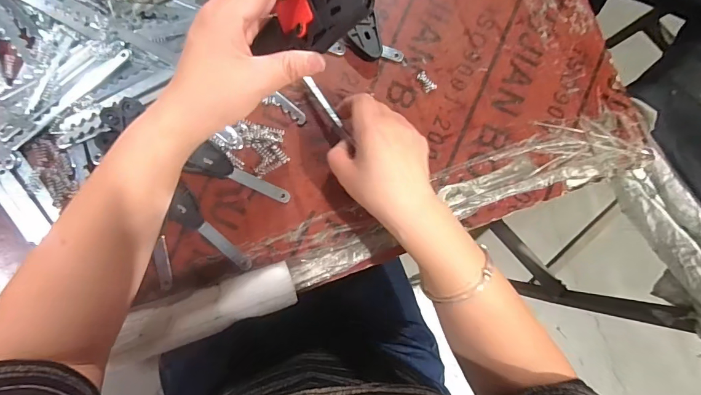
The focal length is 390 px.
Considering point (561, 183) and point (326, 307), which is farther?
point (326, 307)

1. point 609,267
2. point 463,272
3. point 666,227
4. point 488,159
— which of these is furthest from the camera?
point 609,267

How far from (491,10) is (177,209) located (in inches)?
15.42

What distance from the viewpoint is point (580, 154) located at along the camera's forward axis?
44.7 cm

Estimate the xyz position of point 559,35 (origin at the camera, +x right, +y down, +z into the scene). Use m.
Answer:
(0.226, -0.177, 0.461)

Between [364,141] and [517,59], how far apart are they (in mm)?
223

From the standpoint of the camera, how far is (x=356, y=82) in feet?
1.381

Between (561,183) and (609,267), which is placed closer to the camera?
(561,183)

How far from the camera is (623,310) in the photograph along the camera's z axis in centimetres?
74.1

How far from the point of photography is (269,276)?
1.223ft

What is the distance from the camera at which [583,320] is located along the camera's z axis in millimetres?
1174

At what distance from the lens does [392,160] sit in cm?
34.2

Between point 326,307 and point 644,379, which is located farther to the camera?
point 644,379

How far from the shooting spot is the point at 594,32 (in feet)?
1.527

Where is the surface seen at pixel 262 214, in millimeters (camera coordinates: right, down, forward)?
(-90, 17, 387)

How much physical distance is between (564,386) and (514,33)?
1.147 ft

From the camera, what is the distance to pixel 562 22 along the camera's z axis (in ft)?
1.525

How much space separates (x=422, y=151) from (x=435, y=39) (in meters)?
0.150

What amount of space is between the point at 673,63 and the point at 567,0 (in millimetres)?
156

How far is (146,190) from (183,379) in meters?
0.324

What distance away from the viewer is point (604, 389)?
1.157 m

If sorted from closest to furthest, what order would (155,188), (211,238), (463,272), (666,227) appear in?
(155,188)
(463,272)
(211,238)
(666,227)

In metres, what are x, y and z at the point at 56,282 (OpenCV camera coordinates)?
(-0.193, 0.055, 0.237)
